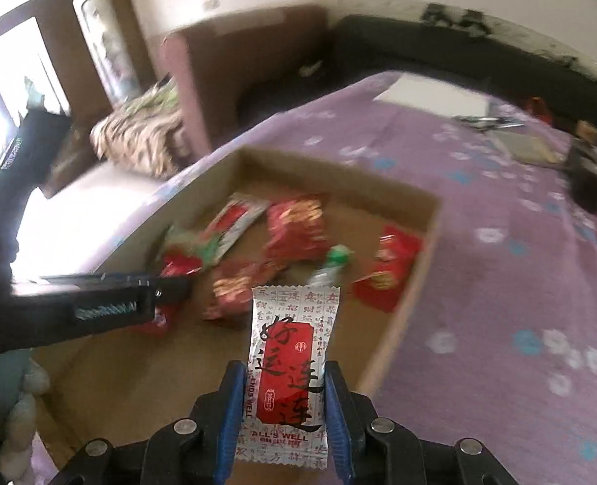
Of the spot at [312, 59] and the spot at [296, 142], the one sitting further away is the spot at [312, 59].
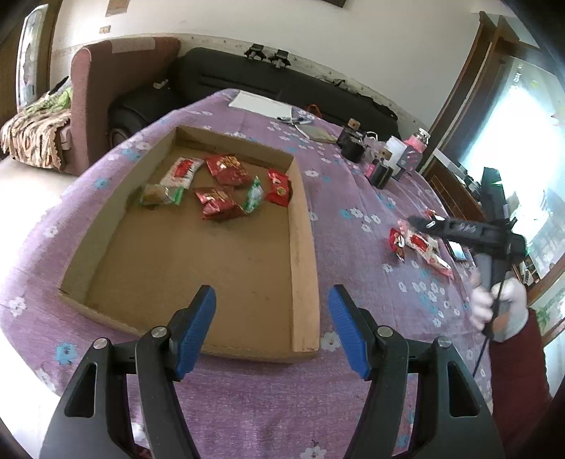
Of the spot at [186, 226] and the spot at [184, 149], the one sitting further away is the spot at [184, 149].
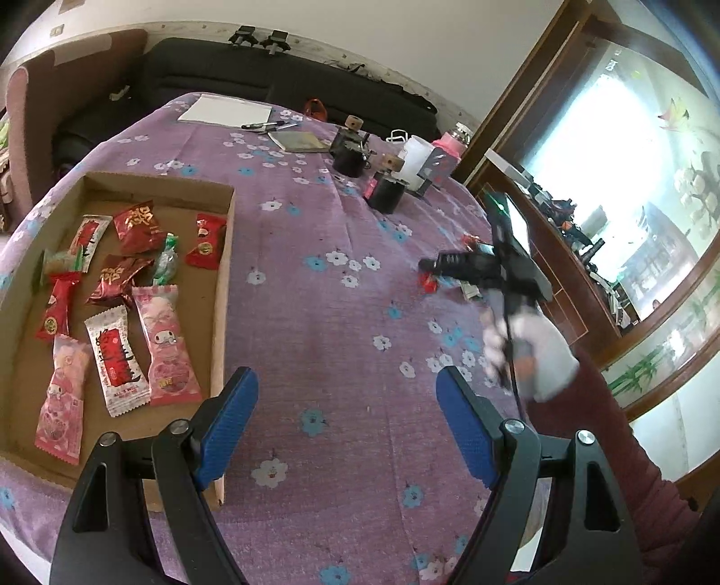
Of the spot at [353, 295] and the spot at [560, 189], the one sitting further away is the spot at [560, 189].
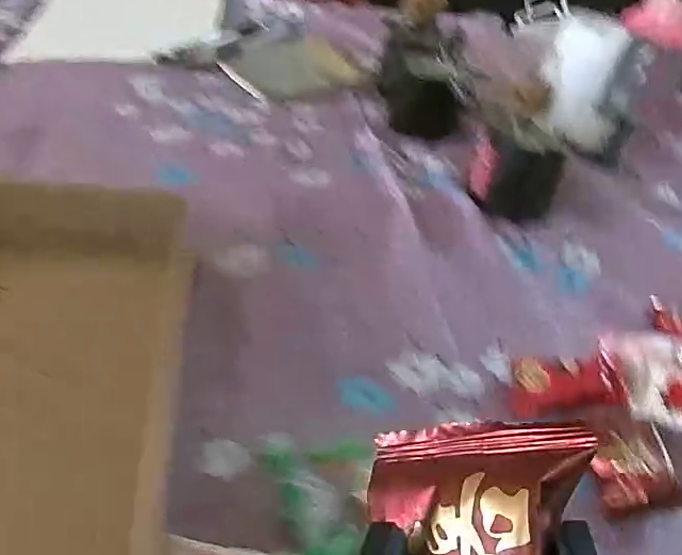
Of the spot at [219, 332] and the spot at [448, 177], the one sitting further away is the spot at [448, 177].
